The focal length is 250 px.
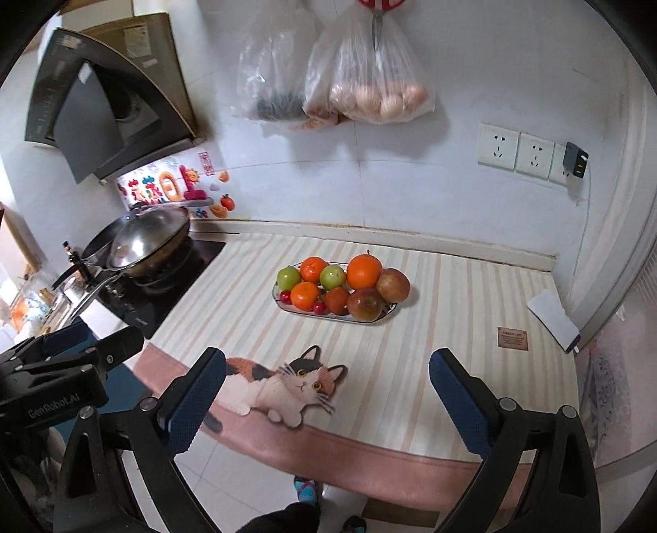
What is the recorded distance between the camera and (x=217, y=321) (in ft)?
1.85

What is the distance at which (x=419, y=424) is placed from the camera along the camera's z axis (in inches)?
13.49

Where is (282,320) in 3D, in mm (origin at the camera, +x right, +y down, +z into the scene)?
(-95, 89, 542)

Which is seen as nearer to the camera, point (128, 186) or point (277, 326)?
point (277, 326)

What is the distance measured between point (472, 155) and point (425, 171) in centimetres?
11.5

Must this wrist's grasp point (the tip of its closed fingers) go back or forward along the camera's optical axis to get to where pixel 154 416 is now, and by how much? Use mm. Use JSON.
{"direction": "back", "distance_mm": 66}

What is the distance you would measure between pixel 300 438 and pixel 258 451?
3.08 inches

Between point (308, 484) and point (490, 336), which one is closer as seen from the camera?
point (490, 336)

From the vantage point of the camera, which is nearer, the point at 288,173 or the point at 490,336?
the point at 490,336

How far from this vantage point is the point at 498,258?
0.55 m

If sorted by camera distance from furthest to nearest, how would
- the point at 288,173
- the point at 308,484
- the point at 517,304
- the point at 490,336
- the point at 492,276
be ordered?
the point at 308,484 > the point at 288,173 > the point at 492,276 > the point at 517,304 > the point at 490,336

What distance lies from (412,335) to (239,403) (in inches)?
13.82

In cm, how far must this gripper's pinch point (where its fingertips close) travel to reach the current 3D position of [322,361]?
35.0

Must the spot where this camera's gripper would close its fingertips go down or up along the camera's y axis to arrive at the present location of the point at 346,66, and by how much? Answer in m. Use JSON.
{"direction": "up", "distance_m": 0.396}

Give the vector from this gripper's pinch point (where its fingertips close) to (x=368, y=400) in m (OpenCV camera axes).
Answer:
(0.070, 0.168, 0.260)

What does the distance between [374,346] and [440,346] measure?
0.422 ft

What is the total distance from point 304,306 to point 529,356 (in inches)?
18.93

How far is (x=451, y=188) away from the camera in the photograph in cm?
49.6

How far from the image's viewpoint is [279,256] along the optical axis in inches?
27.56

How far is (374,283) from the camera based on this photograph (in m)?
0.50

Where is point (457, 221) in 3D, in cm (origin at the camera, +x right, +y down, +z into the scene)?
(31.8, -14.0, 55.0)

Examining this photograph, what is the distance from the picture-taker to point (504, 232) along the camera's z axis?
0.51 meters

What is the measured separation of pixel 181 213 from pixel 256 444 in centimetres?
66.6

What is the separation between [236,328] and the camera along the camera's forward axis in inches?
21.42

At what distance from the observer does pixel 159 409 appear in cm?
6.7

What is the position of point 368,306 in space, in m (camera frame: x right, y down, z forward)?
(0.075, 0.049, 0.444)

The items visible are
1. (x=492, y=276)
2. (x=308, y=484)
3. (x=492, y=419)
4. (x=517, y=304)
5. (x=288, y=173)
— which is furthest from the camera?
(x=308, y=484)
